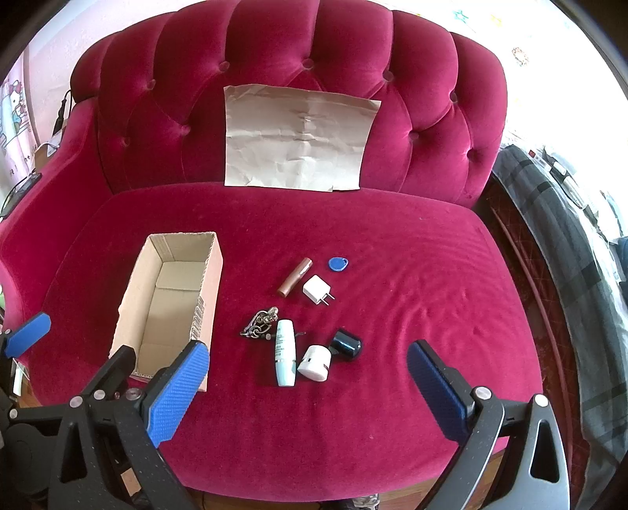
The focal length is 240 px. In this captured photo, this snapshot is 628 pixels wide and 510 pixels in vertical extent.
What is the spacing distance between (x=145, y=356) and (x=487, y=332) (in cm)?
57.3

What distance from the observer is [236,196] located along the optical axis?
0.48m

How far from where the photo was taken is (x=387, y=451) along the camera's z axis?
0.794 ft

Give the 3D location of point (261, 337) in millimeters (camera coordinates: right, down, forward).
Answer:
(-67, 89, 318)

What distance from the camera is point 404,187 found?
0.56 meters

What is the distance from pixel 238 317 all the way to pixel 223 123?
1.333 feet

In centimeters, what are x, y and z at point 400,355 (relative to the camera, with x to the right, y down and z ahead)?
(13.3, 12.2, 32.4)

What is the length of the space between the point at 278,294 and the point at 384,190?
0.39 metres

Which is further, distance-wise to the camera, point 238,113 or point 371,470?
point 238,113

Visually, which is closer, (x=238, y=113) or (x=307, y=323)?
(x=307, y=323)

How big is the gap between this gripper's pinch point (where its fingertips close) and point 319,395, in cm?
19.7

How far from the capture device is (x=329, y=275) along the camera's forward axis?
0.39m

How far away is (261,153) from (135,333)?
0.43 metres

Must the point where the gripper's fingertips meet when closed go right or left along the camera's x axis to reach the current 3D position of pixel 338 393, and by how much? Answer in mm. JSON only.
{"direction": "right", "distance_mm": 36}

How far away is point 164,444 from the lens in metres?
0.21

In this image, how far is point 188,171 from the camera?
1.651 feet

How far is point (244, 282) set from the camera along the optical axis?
367 mm

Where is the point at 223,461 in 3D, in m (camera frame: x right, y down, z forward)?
(-0.109, 0.237, 0.219)

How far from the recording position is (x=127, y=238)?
39.3 cm

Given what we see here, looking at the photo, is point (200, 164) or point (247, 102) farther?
point (200, 164)

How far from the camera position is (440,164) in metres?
0.50

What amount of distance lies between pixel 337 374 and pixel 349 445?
0.330 feet

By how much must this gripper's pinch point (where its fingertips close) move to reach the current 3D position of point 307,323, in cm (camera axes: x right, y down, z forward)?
(-0.5, 3.7, 21.1)

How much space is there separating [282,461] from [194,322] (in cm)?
20.2

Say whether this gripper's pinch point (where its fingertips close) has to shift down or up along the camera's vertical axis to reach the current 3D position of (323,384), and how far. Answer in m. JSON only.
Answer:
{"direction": "down", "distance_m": 0.111}

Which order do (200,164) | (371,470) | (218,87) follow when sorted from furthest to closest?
1. (200,164)
2. (218,87)
3. (371,470)

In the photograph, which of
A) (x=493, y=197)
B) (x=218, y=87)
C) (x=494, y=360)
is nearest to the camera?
(x=494, y=360)
